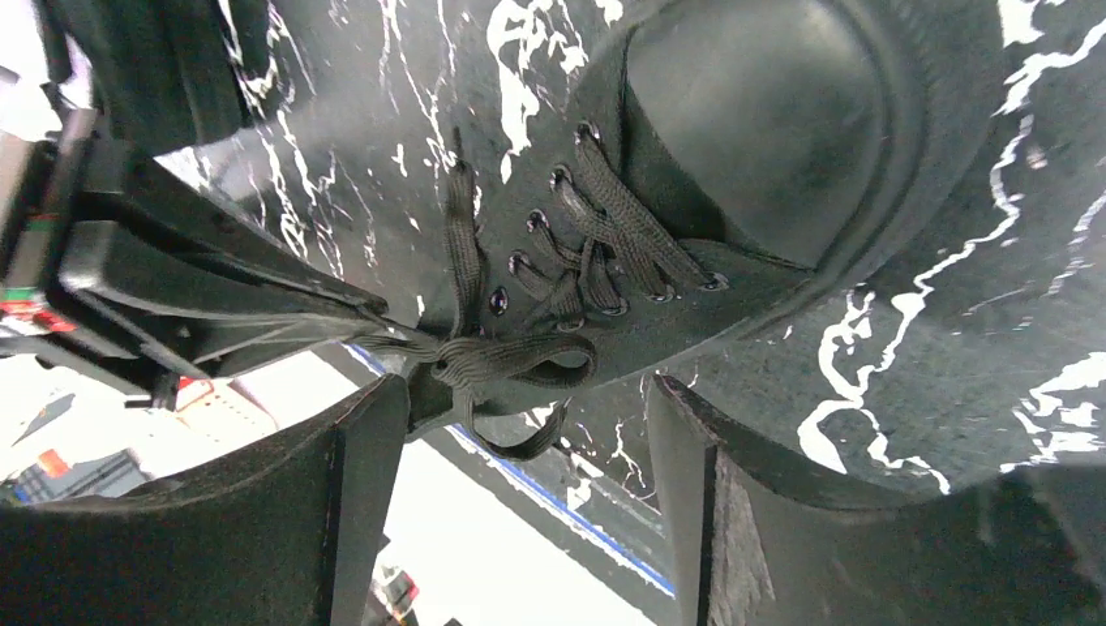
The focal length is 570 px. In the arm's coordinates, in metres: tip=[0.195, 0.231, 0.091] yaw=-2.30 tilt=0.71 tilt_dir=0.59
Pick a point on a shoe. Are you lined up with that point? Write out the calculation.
Shoe: at (754, 153)
Spot straight below the gripper: (587, 330)
Gap right in the image ≈ 0.035 m
Gap up in the image ≈ 0.063 m
Image right, in the arm's axes = (cos(yaw), sin(yaw)) = (cos(-2.30), sin(-2.30)) = (-0.666, -0.746)
Image up, in the arm's axes = (-sin(yaw), cos(yaw)) = (0.746, -0.666)
Move = gap right × image right + gap up × image up = 0.035 × (-0.666, -0.746) + 0.063 × (0.746, -0.666) = (0.024, -0.068) m
Goal = tip + move = (0.195, 0.231) + (0.024, -0.068) = (0.219, 0.163) m
Distance to move = √(0.024² + (-0.068)²) = 0.072 m
Lined up (within 0.02 m)? 0.072 ≥ 0.02, so no
